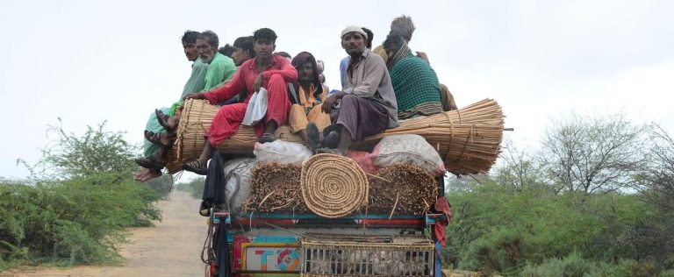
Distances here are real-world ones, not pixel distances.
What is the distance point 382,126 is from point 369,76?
1.39ft

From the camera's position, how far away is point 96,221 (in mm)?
15383

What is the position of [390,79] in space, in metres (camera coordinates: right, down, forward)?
(0.41, -0.45, 6.54)

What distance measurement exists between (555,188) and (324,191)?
14.3 metres

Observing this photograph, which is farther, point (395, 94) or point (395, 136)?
point (395, 94)

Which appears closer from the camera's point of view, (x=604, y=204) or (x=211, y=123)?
(x=211, y=123)

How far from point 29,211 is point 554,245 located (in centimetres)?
840

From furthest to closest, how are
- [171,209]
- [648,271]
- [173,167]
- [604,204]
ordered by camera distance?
[171,209] > [604,204] > [648,271] > [173,167]

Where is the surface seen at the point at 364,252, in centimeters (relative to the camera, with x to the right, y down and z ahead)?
(16, 65, 498)

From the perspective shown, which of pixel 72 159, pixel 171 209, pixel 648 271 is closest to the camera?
pixel 648 271

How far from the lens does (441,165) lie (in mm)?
5375

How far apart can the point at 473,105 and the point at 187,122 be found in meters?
1.95

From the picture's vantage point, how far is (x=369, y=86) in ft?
19.3

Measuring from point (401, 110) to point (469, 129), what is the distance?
2.52 ft

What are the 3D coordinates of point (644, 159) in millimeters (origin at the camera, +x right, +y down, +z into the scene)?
(4681, 327, 13211)

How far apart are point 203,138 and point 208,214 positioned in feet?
1.65

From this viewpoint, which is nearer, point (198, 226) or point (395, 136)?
point (395, 136)

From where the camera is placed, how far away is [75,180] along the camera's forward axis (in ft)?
55.1

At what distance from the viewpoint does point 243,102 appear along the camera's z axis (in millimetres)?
6375

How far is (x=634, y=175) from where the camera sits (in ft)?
42.0

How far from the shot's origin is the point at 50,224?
1450 cm

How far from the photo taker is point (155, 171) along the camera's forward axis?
6508mm

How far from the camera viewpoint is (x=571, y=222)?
13031 millimetres
